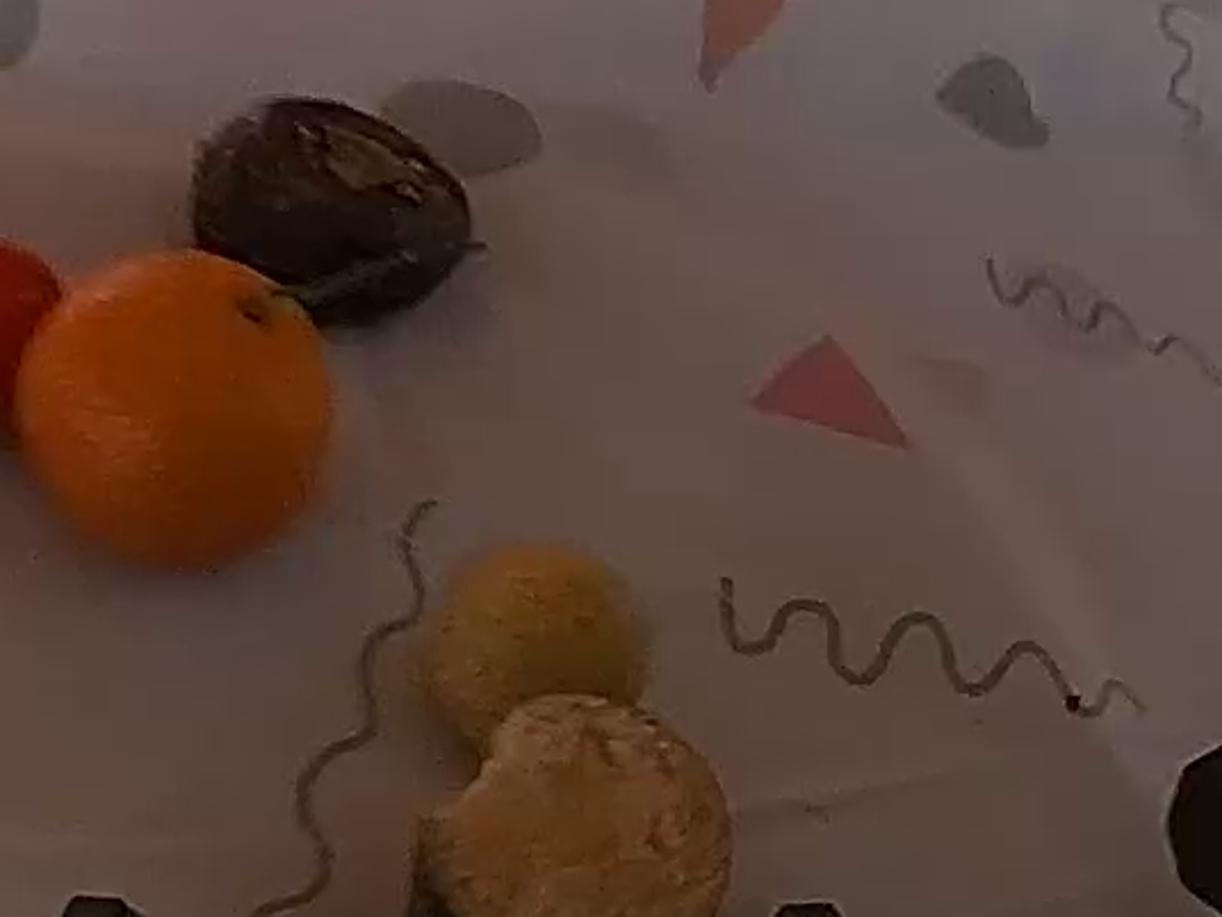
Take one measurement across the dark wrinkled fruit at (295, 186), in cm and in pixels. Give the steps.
Physical size: about 4.4 cm
Edge pixels: (211, 135), (444, 279)
Size in the image = sqrt((444 - 211)^2 + (279 - 135)^2) = 274 px
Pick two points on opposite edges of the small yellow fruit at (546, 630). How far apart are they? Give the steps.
Physical size: about 2.7 cm
Edge pixels: (419, 676), (635, 598)
Size in the image = sqrt((635 - 419)^2 + (676 - 598)^2) = 230 px
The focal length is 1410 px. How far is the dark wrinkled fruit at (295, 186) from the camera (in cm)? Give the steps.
Distance from the camera = focal length * physical size / size in the image = 1410 * 4.4 / 274 = 22.6 cm
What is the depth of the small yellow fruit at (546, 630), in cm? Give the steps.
Distance from the camera = focal length * physical size / size in the image = 1410 * 2.7 / 230 = 16.6 cm
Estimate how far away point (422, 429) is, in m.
0.207
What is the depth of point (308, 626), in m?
0.179
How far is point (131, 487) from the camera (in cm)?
16.5
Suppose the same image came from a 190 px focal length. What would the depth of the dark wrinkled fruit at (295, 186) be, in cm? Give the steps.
Distance from the camera = focal length * physical size / size in the image = 190 * 4.4 / 274 = 3.1 cm
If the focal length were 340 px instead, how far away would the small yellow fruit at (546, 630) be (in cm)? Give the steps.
Distance from the camera = focal length * physical size / size in the image = 340 * 2.7 / 230 = 4.0 cm
